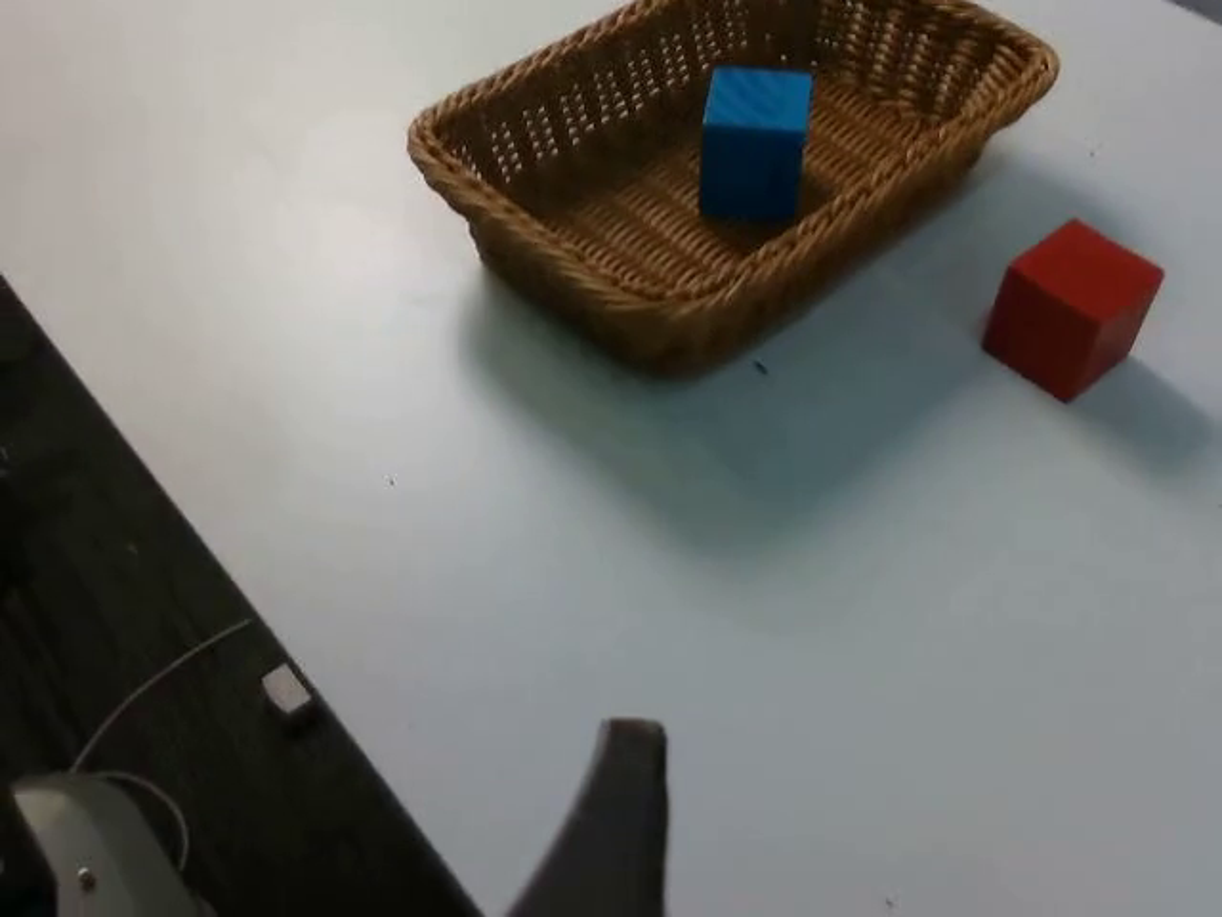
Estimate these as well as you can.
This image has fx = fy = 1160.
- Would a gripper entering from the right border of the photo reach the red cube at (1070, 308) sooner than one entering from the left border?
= yes
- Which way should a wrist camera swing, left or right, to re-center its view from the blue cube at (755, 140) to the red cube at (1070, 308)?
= right
